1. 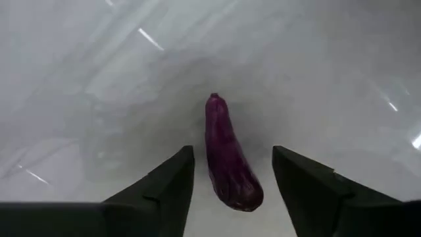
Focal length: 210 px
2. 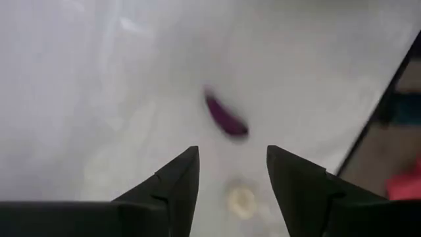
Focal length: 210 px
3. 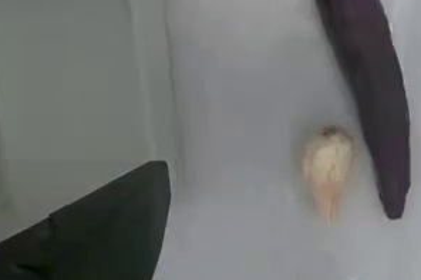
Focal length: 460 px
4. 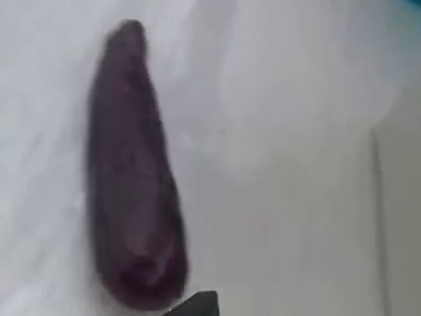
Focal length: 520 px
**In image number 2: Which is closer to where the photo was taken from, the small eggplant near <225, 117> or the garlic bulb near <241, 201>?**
small eggplant

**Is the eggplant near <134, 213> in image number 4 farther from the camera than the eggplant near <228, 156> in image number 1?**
yes

